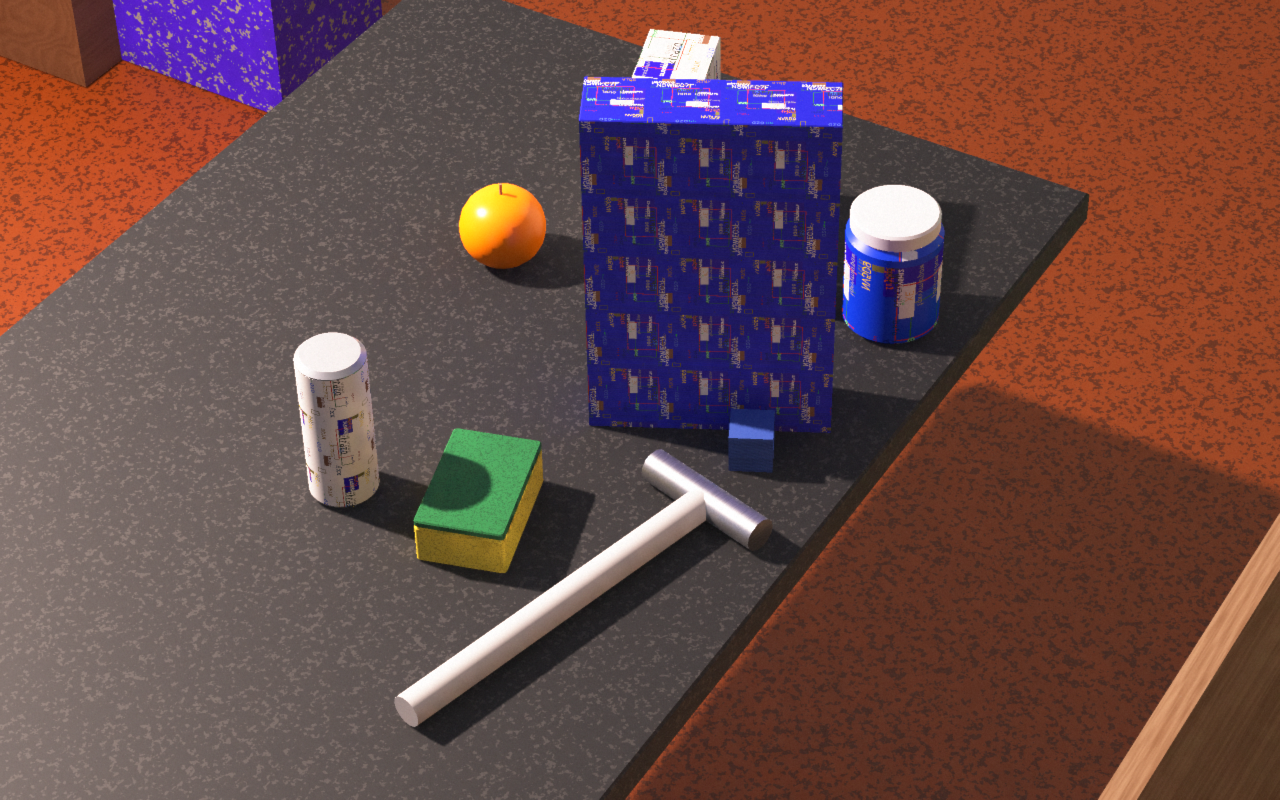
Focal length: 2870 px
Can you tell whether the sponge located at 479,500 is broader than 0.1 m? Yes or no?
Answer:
no
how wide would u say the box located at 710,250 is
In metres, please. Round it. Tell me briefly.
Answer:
Looks like 0.2 m.
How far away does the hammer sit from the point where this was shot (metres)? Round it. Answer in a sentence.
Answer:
It's roughly 2.1 m from the lens.
